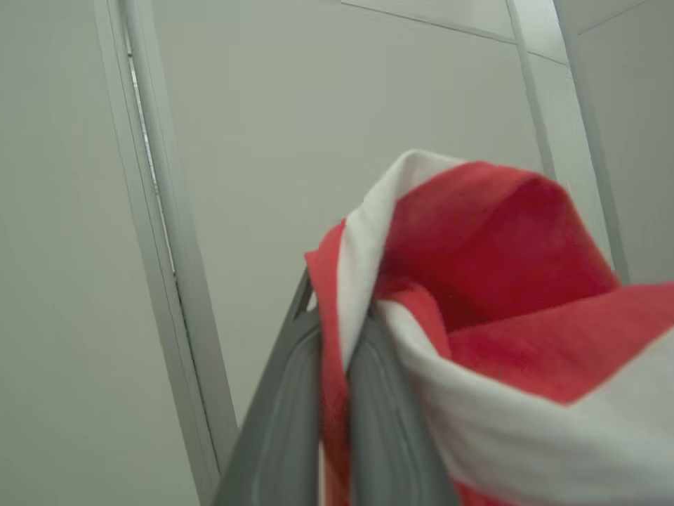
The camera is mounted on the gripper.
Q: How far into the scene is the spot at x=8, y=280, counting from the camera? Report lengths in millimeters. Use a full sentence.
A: The camera is separated from the spot at x=8, y=280 by 350 mm.
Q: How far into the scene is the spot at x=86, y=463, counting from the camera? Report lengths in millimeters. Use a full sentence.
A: The camera is separated from the spot at x=86, y=463 by 371 mm.
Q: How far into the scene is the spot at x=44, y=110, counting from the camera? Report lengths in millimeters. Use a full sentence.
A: The camera is separated from the spot at x=44, y=110 by 377 mm.
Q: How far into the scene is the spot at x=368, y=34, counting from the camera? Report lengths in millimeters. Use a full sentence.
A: The camera is separated from the spot at x=368, y=34 by 606 mm.
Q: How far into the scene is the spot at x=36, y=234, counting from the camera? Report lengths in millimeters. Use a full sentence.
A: The camera is separated from the spot at x=36, y=234 by 368 mm.
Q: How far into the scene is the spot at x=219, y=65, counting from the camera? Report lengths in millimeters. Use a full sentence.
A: The camera is separated from the spot at x=219, y=65 by 461 mm.
